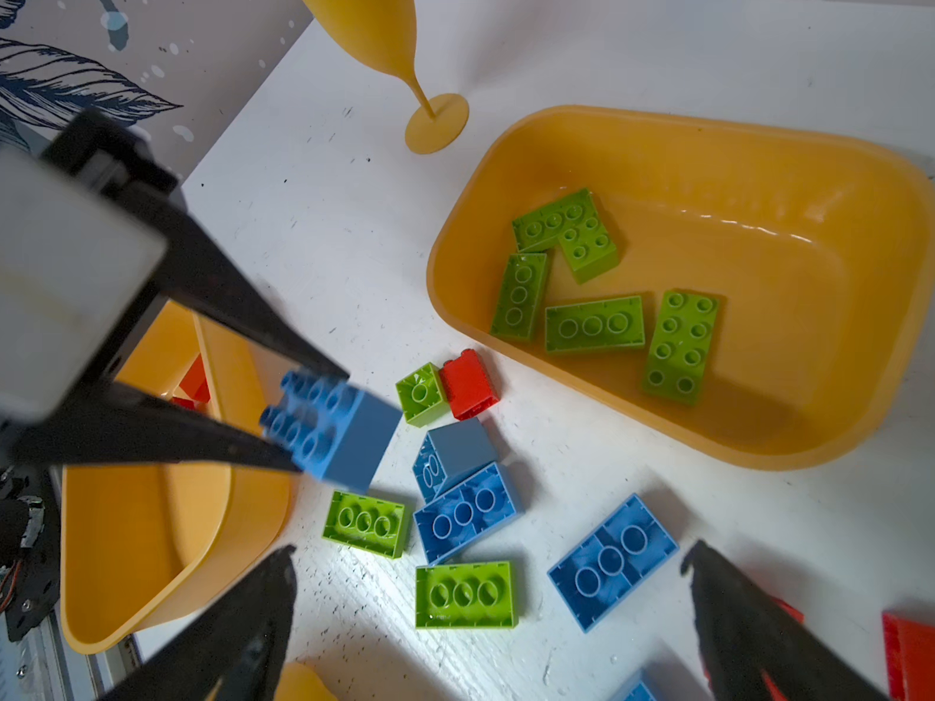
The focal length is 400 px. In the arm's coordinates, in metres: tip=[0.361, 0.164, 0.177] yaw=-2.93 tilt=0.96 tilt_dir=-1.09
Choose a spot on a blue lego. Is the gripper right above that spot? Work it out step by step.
Blue lego: at (632, 545)
Going straight down, the gripper lands at: (586, 552)
Error right in the image: about 0.024 m
Error up in the image: about 0.003 m
Image right, in the arm's axes = (cos(yaw), sin(yaw)) = (cos(-2.93), sin(-2.93)) = (-0.978, -0.210)
Image up, in the arm's axes = (-sin(yaw), cos(yaw)) = (0.210, -0.978)
Move = error right * image right + error up * image up = 0.024 * (-0.978, -0.210) + 0.003 * (0.210, -0.978) = (-0.023, -0.008) m
Goal = tip + move = (0.361, 0.164) + (-0.023, -0.008) = (0.338, 0.156) m
Distance to move = sqrt((-0.023)^2 + (-0.008)^2) = 0.024 m
Lined up (within 0.02 m)? 0.024 >= 0.02, so no
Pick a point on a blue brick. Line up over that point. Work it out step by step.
Blue brick: at (478, 505)
Going straight down, the gripper lands at: (586, 552)
Error right in the image: about -0.062 m
Error up in the image: about 0.024 m
Image right, in the arm's axes = (cos(yaw), sin(yaw)) = (cos(-2.93), sin(-2.93)) = (-0.978, -0.210)
Image up, in the arm's axes = (-sin(yaw), cos(yaw)) = (0.210, -0.978)
Move = error right * image right + error up * image up = -0.062 * (-0.978, -0.210) + 0.024 * (0.210, -0.978) = (0.066, -0.010) m
Goal = tip + move = (0.361, 0.164) + (0.066, -0.010) = (0.427, 0.154) m
Distance to move = sqrt(0.066^2 + (-0.010)^2) = 0.067 m
Lined up already (within 0.02 m)? 0.067 >= 0.02, so no
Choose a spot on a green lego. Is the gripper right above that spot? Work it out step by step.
Green lego: at (466, 593)
Going straight down, the gripper lands at: (586, 552)
Error right in the image: about -0.077 m
Error up in the image: about -0.022 m
Image right, in the arm's axes = (cos(yaw), sin(yaw)) = (cos(-2.93), sin(-2.93)) = (-0.978, -0.210)
Image up, in the arm's axes = (-sin(yaw), cos(yaw)) = (0.210, -0.978)
Move = error right * image right + error up * image up = -0.077 * (-0.978, -0.210) + (-0.022) * (0.210, -0.978) = (0.071, 0.038) m
Goal = tip + move = (0.361, 0.164) + (0.071, 0.038) = (0.432, 0.202) m
Distance to move = sqrt(0.071^2 + 0.038^2) = 0.081 m
Lined up (within 0.02 m)? 0.081 >= 0.02, so no
